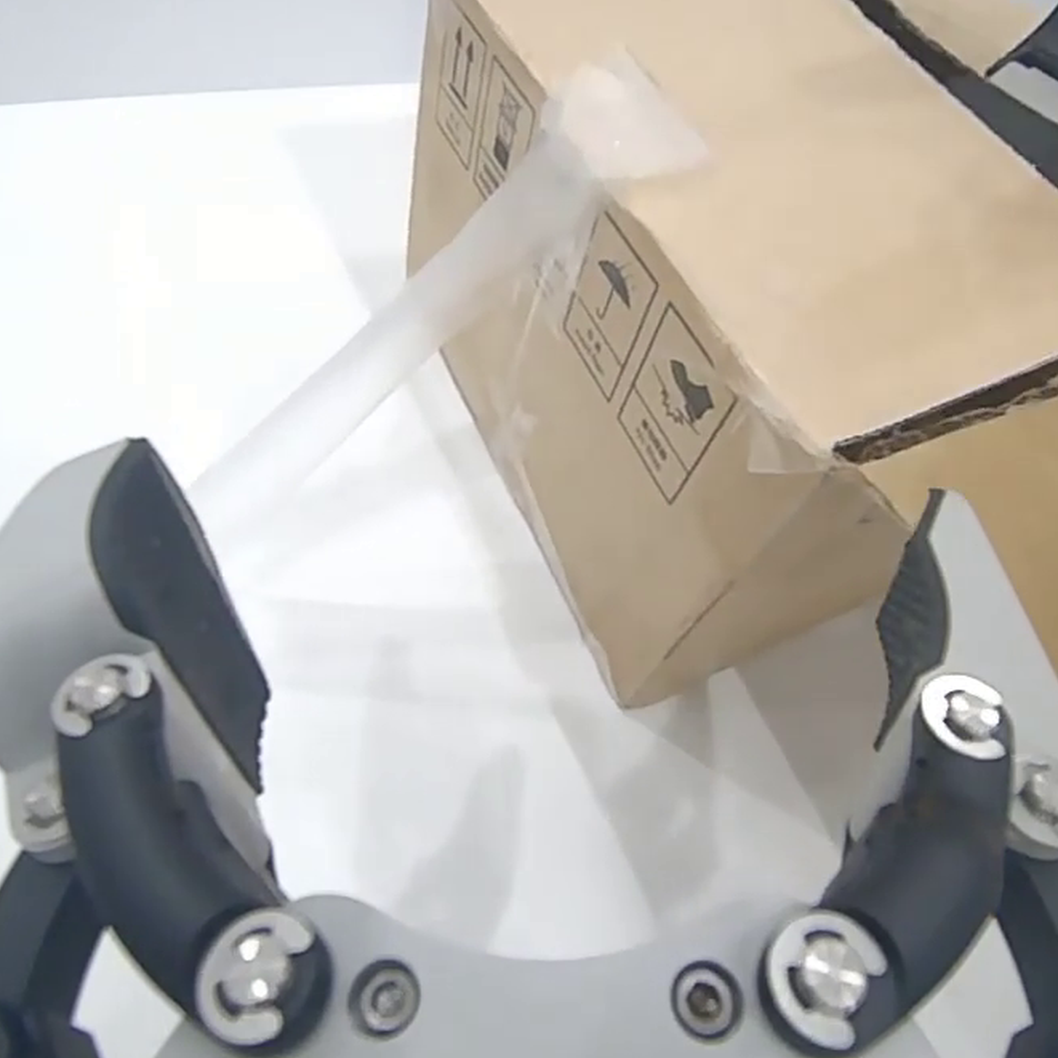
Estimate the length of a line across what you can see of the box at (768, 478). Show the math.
Real size ≈ 20.8 cm
Endpoints: (605, 670), (1032, 171)
Apparent size = √((1032 − 605)² + (670 − 171)²) = 657 px
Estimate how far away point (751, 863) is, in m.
0.260
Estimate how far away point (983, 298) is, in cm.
18.8
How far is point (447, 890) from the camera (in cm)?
23.9
